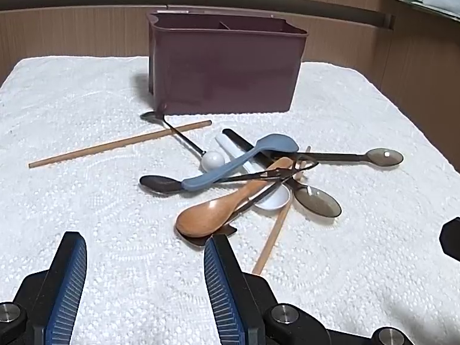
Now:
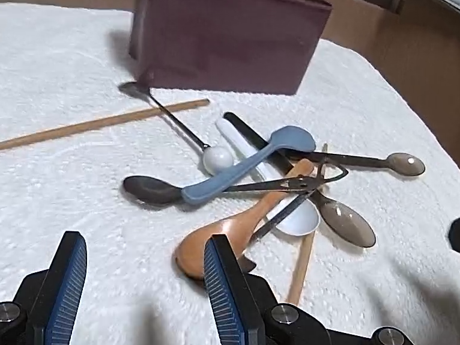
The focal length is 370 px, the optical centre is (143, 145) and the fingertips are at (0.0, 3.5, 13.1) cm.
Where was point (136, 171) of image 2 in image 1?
[151, 172]
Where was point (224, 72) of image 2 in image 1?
[225, 99]
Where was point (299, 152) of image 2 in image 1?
[283, 153]
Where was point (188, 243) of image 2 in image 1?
[184, 215]
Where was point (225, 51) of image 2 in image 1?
[226, 82]
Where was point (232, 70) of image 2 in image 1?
[232, 96]
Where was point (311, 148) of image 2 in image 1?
[294, 149]
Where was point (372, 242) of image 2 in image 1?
[338, 213]
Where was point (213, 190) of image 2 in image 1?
[206, 181]
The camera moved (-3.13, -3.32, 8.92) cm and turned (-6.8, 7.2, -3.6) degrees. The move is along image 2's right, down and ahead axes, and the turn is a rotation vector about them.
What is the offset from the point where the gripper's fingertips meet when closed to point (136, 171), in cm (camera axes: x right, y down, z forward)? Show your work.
Same point in image 1: (151, 172)
Lens distortion: small
With the camera's turn undone = (151, 172) rotated by (6.8, -7.2, 3.6) degrees = (104, 127)
Parallax in y = 127 − 171 = -44 px
Pixels from centre = 127 − 145 = -18 px
Depth = (focal length × move down − pixels from centre × move ahead) ÷ parallax = (370 × (-3.32) − (-18) × 8.92) ÷ (-44) = (-1228.4 − (-160.56)) ÷ (-44) = -1067.84 ÷ (-44) = 24.3 cm
Right of the camera = (x − centre x) × depth ÷ focal length = (136 − 143) × 24.3 ÷ 370 = -0.5 cm
Down from the camera = (y − centre y) × depth ÷ focal length = (171 − 145) × 24.3 ÷ 370 = 1.7 cm
Offset = (right, down, depth) − fingertips = (-0.5, 1.7, 24.3) − (0.0, 3.5, 13.1) = (-0.5, -1.8, 11.2) cm
Between the fingers? no
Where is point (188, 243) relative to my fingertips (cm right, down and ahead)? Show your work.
Same point in image 1: (184, 215)
Lens distortion: small
With the camera's turn undone = (184, 215) rotated by (6.8, -7.2, 3.6) degrees = (134, 171)
Parallax in y = 171 − 243 = -72 px
Pixels from centre = 171 − 145 = 26 px
Depth = (focal length × move down − pixels from centre × move ahead) ÷ parallax = (370 × (-3.32) − 26 × 8.92) ÷ (-72) = (-1228.4 − 231.92) ÷ (-72) = -1460.32 ÷ (-72) = 20.3 cm
Right of the camera ≈ 2.6 cm
Down from the camera ≈ 5.5 cm
Offset = (right, down, depth) − fingertips = (2.6, 5.5, 20.3) − (0.0, 3.5, 13.1) = (2.6, 2.0, 7.2) cm
Between the fingers? no
